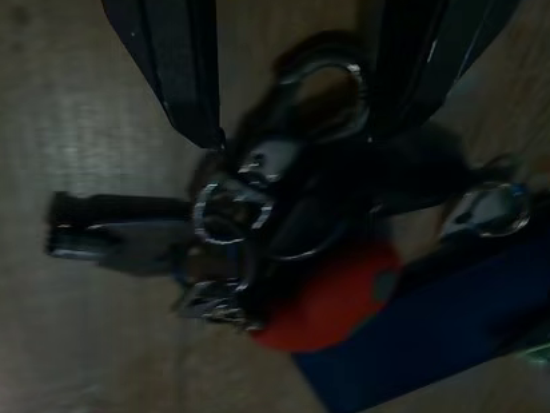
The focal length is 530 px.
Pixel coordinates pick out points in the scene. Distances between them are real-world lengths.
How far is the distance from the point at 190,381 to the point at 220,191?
0.088 metres

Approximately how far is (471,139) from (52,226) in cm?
11.3

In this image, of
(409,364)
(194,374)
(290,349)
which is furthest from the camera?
(409,364)

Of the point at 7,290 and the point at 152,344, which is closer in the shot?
the point at 7,290

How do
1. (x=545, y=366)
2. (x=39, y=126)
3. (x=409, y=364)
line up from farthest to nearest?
(x=545, y=366)
(x=409, y=364)
(x=39, y=126)

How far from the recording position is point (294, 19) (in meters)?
0.110

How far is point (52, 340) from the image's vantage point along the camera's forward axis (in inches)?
5.99

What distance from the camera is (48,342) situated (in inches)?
6.00

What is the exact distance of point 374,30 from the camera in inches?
4.60

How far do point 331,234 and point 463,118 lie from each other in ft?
0.154

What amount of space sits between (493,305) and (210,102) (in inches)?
5.83

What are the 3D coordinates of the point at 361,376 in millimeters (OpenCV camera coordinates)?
(33, 64, 204)

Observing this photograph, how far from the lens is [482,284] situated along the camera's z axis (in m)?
0.184

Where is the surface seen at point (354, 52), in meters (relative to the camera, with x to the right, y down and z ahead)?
(0.017, -0.034, 0.117)

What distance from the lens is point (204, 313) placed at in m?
0.152

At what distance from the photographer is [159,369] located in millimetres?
177

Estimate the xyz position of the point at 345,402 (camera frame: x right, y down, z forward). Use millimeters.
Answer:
(28, 79, 214)

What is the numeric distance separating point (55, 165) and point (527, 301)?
0.169 meters

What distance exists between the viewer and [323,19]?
0.367 feet

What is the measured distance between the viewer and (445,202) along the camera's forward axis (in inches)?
6.47

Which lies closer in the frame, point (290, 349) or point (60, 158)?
point (60, 158)

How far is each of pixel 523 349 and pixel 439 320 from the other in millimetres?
51

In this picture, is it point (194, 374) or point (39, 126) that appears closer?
point (39, 126)
